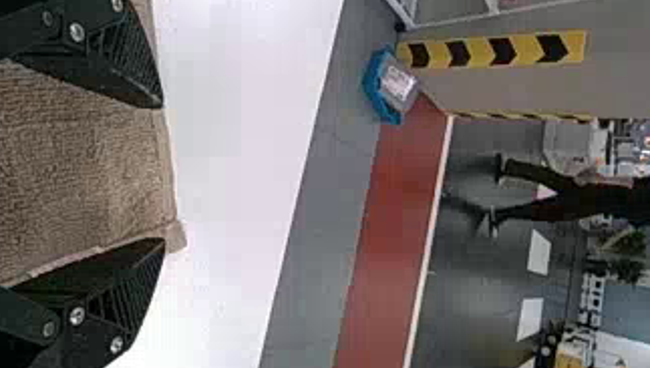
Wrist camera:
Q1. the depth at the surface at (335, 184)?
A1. 72.1 inches

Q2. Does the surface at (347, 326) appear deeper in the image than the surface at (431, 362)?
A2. no

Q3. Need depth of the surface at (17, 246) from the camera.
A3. 6.9 inches

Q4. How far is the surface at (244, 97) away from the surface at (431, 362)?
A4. 126.6 inches

